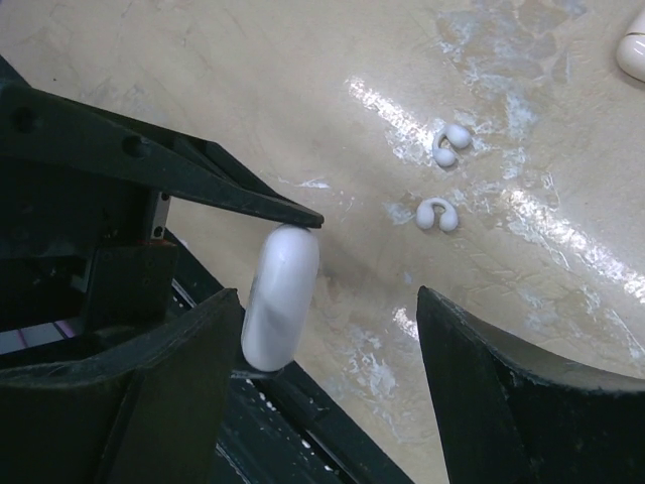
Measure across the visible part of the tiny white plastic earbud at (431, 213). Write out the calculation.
Physical size ≈ 2.6 cm
Edges: (416, 212), (456, 215)
Size in the image = sqrt((456 - 416)^2 + (215 - 212)^2) = 40 px
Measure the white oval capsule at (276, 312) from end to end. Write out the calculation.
Physical size ≈ 6.6 cm
Edges: (261, 370), (299, 228)
Size in the image = sqrt((299 - 261)^2 + (370 - 228)^2) = 147 px
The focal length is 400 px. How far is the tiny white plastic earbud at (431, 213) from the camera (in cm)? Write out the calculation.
Depth = focal length * physical size / size in the image = 400 * 2.6 / 40 = 26.0 cm
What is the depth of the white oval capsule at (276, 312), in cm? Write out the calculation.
Depth = focal length * physical size / size in the image = 400 * 6.6 / 147 = 18.0 cm
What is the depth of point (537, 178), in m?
0.252
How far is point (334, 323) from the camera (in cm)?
30.2
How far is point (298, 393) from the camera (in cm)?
31.1
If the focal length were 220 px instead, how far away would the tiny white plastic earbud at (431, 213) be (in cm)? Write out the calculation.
Depth = focal length * physical size / size in the image = 220 * 2.6 / 40 = 14.3 cm
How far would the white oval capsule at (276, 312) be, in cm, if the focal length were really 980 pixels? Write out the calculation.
Depth = focal length * physical size / size in the image = 980 * 6.6 / 147 = 44.0 cm
